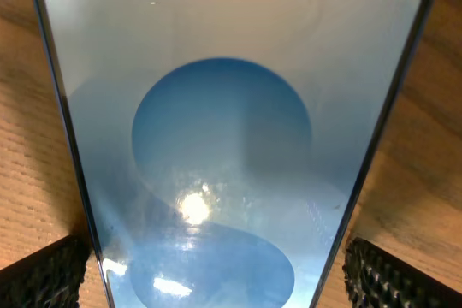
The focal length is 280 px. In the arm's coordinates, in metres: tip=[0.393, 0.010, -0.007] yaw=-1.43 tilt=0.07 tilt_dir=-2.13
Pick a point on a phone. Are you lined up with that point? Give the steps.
Phone: pixel (228, 94)
Where the gripper would land: (215, 252)
Gap right in the picture: about 0.004 m
Gap up in the picture: about 0.055 m
Picture right, in the arm's axes = (cos(yaw), sin(yaw)) = (cos(-1.43), sin(-1.43)) = (0.140, -0.990)
Picture up, in the arm's axes = (-sin(yaw), cos(yaw)) = (0.990, 0.140)
Move = gap right * picture right + gap up * picture up = 0.004 * (0.140, -0.990) + 0.055 * (0.990, 0.140) = (0.055, 0.004) m
Goal = tip + move = (0.393, 0.010) + (0.055, 0.004) = (0.448, 0.014) m
Distance to move = sqrt(0.055^2 + 0.004^2) = 0.055 m
Lined up (within 0.02 m)? 0.055 >= 0.02, so no
